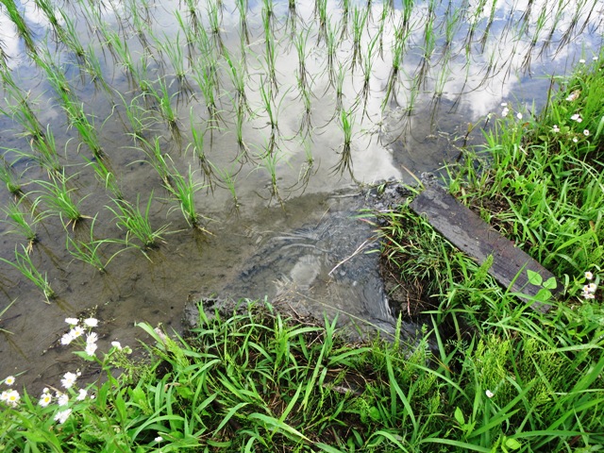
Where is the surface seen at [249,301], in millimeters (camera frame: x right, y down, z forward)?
(-301, 432, 2199)

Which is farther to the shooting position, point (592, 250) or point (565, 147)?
point (565, 147)

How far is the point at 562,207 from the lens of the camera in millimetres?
2285

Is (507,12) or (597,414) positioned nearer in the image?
(597,414)

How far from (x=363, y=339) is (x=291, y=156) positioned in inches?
65.2

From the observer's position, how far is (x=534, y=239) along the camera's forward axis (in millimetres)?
2318

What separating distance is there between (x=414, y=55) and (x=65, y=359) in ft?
12.9

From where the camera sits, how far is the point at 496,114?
3.37 meters

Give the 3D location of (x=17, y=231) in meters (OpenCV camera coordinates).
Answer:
(-2.00, 0.04, 2.69)

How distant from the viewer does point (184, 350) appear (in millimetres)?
1819

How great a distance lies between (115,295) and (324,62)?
2.87 meters

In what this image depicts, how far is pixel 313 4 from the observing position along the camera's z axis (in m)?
4.46

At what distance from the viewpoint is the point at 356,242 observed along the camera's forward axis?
2.61 metres

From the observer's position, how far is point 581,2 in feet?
13.4

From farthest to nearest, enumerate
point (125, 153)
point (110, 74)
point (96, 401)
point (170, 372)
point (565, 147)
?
point (110, 74), point (125, 153), point (565, 147), point (170, 372), point (96, 401)

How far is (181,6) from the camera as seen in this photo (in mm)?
4359

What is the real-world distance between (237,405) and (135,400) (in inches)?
18.0

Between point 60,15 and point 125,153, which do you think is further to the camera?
point 60,15

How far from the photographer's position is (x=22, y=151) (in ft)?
10.3

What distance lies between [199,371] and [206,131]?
214 centimetres

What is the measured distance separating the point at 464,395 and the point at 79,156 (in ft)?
10.5

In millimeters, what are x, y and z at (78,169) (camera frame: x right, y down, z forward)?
(-1776, -454, 3041)

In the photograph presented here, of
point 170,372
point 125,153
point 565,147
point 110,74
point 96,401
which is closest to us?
point 96,401
